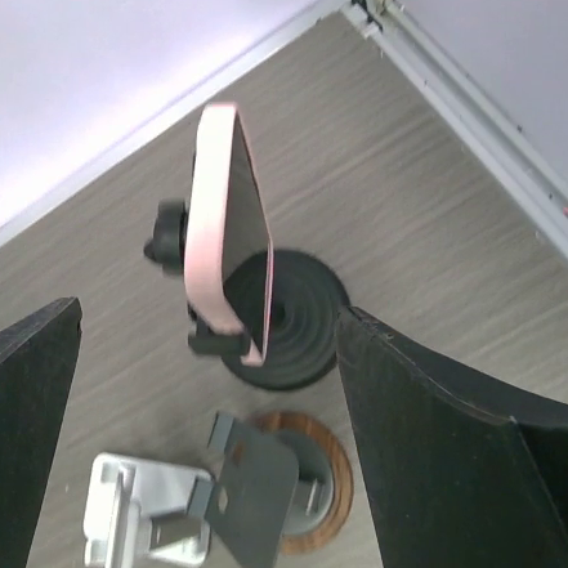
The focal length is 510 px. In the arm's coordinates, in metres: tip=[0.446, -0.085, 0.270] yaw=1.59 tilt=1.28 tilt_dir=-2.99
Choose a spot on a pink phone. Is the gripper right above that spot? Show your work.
Pink phone: at (228, 232)
Spot straight below the gripper: (351, 402)
Error right in the image: about -0.001 m
Error up in the image: about 0.037 m
Image right, in the arm's axes = (cos(yaw), sin(yaw)) = (cos(1.59), sin(1.59)) = (-0.019, 1.000)
Image up, in the arm's axes = (-sin(yaw), cos(yaw)) = (-1.000, -0.019)
Move = error right * image right + error up * image up = -0.001 * (-0.019, 1.000) + 0.037 * (-1.000, -0.019) = (-0.037, -0.002) m
New position = tip + move = (0.446, -0.085) + (-0.037, -0.002) = (0.409, -0.087) m
Distance to move = sqrt((-0.037)^2 + (-0.002)^2) = 0.037 m
Lined up (within 0.02 m)? 0.037 >= 0.02, so no
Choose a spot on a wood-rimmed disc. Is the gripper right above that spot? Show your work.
Wood-rimmed disc: at (280, 420)
Spot straight below the gripper: (351, 402)
Error right in the image: about -0.052 m
Error up in the image: about -0.012 m
Image right, in the arm's axes = (cos(yaw), sin(yaw)) = (cos(1.59), sin(1.59)) = (-0.019, 1.000)
Image up, in the arm's axes = (-sin(yaw), cos(yaw)) = (-1.000, -0.019)
Move = error right * image right + error up * image up = -0.052 * (-0.019, 1.000) + (-0.012) * (-1.000, -0.019) = (0.013, -0.052) m
New position = tip + move = (0.446, -0.085) + (0.013, -0.052) = (0.459, -0.137) m
Distance to move = sqrt(0.013^2 + (-0.052)^2) = 0.054 m
Lined up (within 0.02 m)? 0.054 >= 0.02, so no
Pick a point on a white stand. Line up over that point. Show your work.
White stand: at (137, 517)
Spot straight below the gripper: (351, 402)
Error right in the image: about -0.112 m
Error up in the image: about -0.071 m
Image right, in the arm's axes = (cos(yaw), sin(yaw)) = (cos(1.59), sin(1.59)) = (-0.019, 1.000)
Image up, in the arm's axes = (-sin(yaw), cos(yaw)) = (-1.000, -0.019)
Move = error right * image right + error up * image up = -0.112 * (-0.019, 1.000) + (-0.071) * (-1.000, -0.019) = (0.073, -0.111) m
New position = tip + move = (0.446, -0.085) + (0.073, -0.111) = (0.519, -0.196) m
Distance to move = sqrt(0.073^2 + (-0.111)^2) = 0.133 m
Lined up to begin with (within 0.02 m)? 0.133 >= 0.02, so no
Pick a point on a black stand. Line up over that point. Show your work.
Black stand: at (311, 296)
Spot straight below the gripper: (351, 402)
Error right in the image: about -0.020 m
Error up in the image: about 0.076 m
Image right, in the arm's axes = (cos(yaw), sin(yaw)) = (cos(1.59), sin(1.59)) = (-0.019, 1.000)
Image up, in the arm's axes = (-sin(yaw), cos(yaw)) = (-1.000, -0.019)
Move = error right * image right + error up * image up = -0.020 * (-0.019, 1.000) + 0.076 * (-1.000, -0.019) = (-0.076, -0.021) m
New position = tip + move = (0.446, -0.085) + (-0.076, -0.021) = (0.370, -0.106) m
Distance to move = sqrt((-0.076)^2 + (-0.021)^2) = 0.079 m
Lined up to begin with (within 0.02 m)? 0.079 >= 0.02, so no
